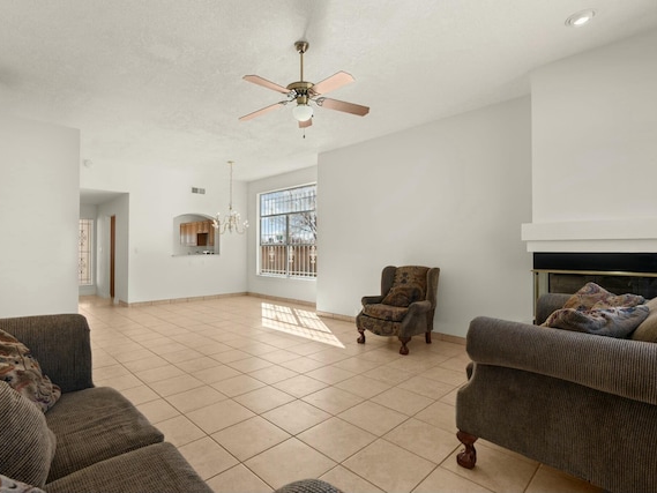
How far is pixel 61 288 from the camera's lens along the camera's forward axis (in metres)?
4.15

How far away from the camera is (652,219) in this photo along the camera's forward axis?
2.91 meters

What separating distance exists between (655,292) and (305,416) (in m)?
3.01

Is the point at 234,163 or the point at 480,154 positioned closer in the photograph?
the point at 480,154

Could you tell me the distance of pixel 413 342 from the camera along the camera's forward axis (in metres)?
4.64

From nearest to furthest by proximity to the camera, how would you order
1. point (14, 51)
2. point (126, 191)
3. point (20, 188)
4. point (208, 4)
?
point (208, 4)
point (14, 51)
point (20, 188)
point (126, 191)

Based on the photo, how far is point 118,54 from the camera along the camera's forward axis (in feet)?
9.98

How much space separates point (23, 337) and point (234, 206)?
7170mm

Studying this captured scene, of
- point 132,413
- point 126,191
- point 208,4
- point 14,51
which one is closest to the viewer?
point 132,413

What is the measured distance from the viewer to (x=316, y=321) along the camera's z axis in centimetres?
586

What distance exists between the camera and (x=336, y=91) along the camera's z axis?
12.6 feet

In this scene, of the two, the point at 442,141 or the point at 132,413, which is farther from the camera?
the point at 442,141

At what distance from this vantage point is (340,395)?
2.93 m

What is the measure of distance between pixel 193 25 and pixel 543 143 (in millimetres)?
3286

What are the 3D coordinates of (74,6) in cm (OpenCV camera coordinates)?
(-180, -170, 243)

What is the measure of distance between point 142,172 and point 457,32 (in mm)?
6511

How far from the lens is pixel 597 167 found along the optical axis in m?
3.18

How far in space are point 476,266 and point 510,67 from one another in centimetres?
221

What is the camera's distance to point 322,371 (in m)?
3.51

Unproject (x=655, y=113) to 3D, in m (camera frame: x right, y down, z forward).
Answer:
(2.63, -1.07, 2.95)

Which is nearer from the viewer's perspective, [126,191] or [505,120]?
[505,120]

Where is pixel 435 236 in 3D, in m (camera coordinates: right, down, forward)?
(1.44, -0.14, 4.82)

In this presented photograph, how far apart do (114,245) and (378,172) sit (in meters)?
6.40
